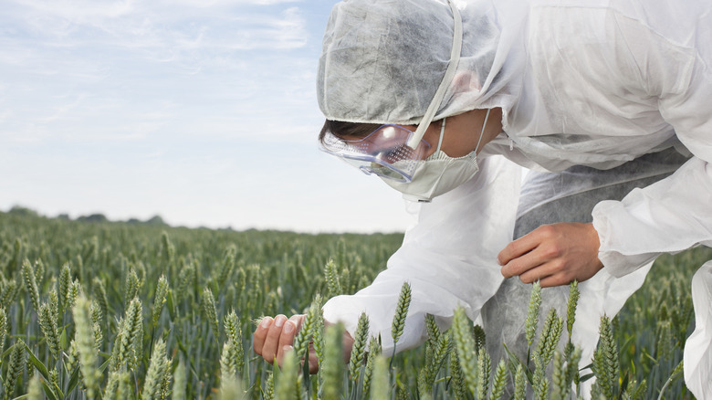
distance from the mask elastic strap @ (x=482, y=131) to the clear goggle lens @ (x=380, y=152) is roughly 13.1 centimeters
